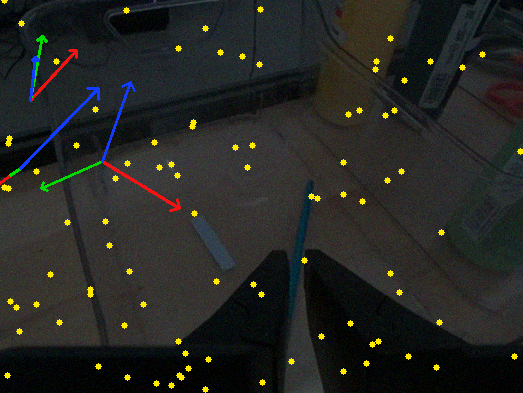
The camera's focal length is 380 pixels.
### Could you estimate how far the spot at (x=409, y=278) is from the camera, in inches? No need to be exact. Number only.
9

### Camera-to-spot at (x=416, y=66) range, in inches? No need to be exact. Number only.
12

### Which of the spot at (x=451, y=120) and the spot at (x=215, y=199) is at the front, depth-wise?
spot at (x=215, y=199)

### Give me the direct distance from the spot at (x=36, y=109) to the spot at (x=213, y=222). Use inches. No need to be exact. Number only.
68

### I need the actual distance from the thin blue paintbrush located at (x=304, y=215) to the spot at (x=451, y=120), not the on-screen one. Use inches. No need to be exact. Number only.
7

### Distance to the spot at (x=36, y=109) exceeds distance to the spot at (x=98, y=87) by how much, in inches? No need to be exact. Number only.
55

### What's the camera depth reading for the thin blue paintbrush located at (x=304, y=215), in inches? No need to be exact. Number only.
10

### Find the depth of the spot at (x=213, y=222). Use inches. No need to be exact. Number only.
10

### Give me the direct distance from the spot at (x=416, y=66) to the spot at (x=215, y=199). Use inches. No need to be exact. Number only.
8

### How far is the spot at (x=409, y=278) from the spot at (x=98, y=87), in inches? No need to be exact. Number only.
9

